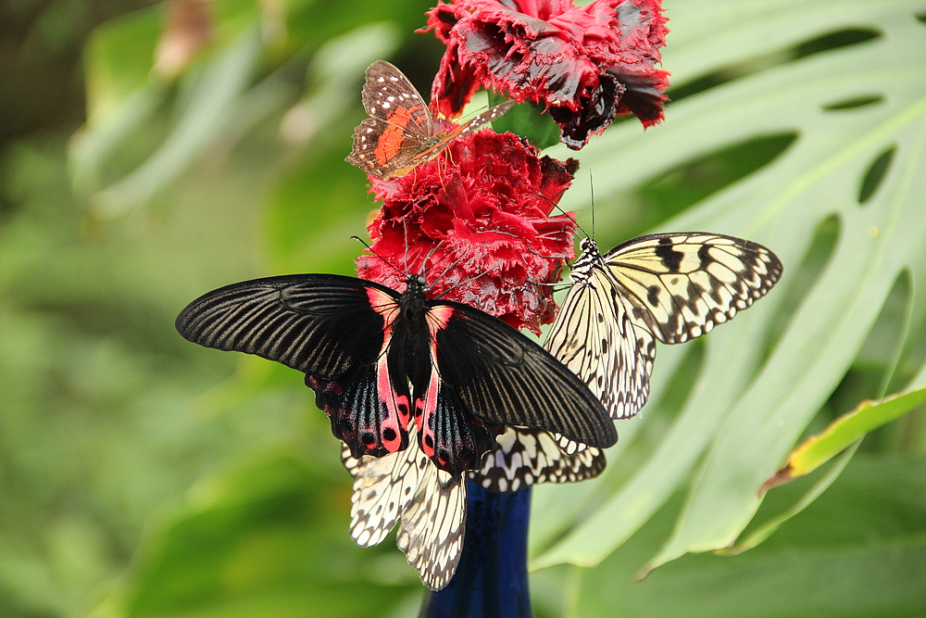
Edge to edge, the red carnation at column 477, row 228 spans 0.06 meters.
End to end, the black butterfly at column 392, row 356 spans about 0.12 meters.
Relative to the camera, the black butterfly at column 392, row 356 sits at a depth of 0.30 meters.
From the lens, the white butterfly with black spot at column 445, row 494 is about 0.32 meters away.
